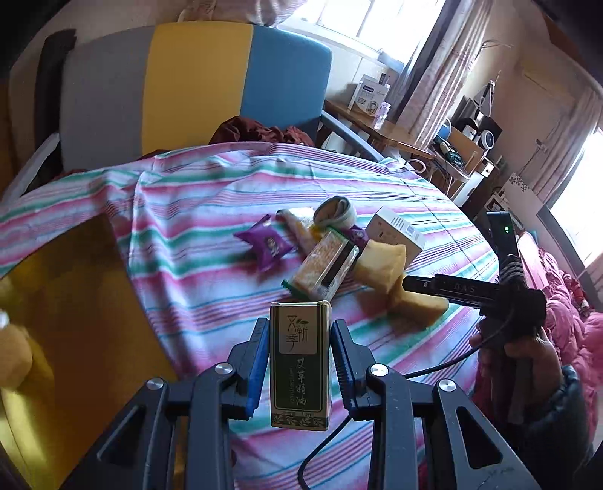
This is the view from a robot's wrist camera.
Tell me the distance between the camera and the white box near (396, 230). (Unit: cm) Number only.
34.2

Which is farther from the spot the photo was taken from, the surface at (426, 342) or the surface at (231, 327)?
surface at (426, 342)

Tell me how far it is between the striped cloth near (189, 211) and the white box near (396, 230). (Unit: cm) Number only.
31.2

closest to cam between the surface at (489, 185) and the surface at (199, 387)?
surface at (199, 387)

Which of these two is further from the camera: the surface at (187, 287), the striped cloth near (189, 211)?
striped cloth near (189, 211)

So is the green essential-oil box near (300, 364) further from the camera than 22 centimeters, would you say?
No

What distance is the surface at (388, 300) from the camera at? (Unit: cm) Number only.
29.6

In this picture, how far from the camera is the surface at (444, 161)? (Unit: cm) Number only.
140.1

